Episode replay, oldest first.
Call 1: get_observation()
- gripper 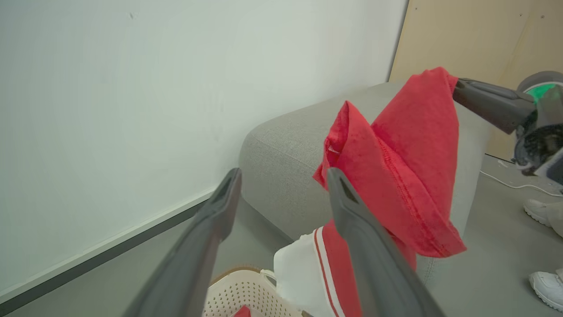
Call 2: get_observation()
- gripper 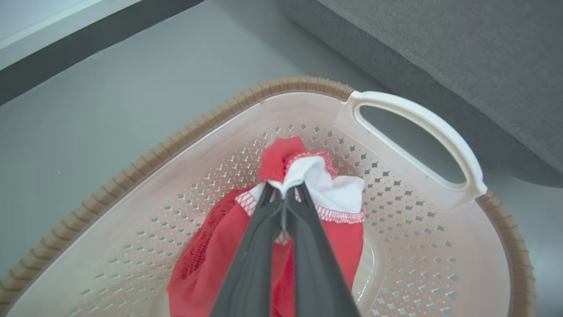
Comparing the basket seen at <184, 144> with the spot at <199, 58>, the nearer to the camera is the basket seen at <184, 144>.
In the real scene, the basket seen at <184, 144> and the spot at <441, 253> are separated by 21.9 centimeters, point to point.
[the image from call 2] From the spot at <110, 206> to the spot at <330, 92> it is 17.5 centimeters.
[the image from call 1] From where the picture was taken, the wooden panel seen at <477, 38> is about 97.3 centimeters away.
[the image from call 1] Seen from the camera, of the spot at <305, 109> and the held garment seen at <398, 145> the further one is the spot at <305, 109>.
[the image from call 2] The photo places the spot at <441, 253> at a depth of 16.8 centimeters.
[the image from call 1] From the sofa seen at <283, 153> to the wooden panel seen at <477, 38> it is 116.1 centimeters.
